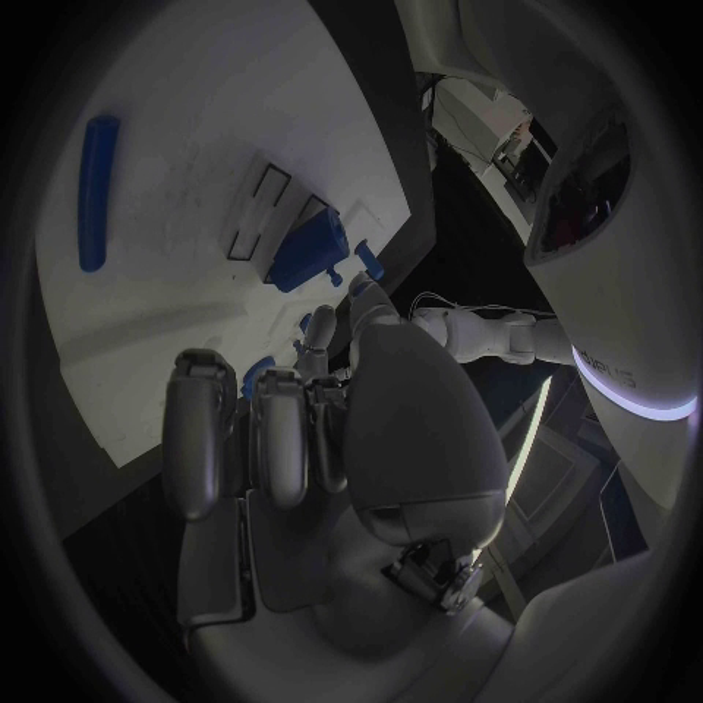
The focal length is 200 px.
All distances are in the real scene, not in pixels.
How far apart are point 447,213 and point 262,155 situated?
4.599ft

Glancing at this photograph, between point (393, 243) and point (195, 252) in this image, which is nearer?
point (195, 252)

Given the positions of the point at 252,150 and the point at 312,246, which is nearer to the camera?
the point at 252,150

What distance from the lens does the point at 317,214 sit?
0.127 metres

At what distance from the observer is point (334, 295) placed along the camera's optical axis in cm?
32.5

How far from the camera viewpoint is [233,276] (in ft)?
0.455

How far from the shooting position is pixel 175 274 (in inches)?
3.69

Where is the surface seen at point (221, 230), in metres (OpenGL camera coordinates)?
(-0.080, 0.062, -0.102)

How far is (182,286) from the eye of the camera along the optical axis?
0.343 feet

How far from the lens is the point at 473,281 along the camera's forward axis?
1117mm

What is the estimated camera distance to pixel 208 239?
99 millimetres

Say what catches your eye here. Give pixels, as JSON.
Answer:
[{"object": "board", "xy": [191, 134]}, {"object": "long blue rod", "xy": [98, 175]}]

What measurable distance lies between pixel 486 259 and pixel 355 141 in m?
1.340

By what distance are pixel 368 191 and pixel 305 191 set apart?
3.81 inches

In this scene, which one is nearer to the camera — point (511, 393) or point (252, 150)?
point (252, 150)

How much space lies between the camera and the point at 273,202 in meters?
0.104

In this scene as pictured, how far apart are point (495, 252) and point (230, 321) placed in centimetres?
144.7

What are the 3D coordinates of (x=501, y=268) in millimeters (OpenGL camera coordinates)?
(1003, 428, -1006)
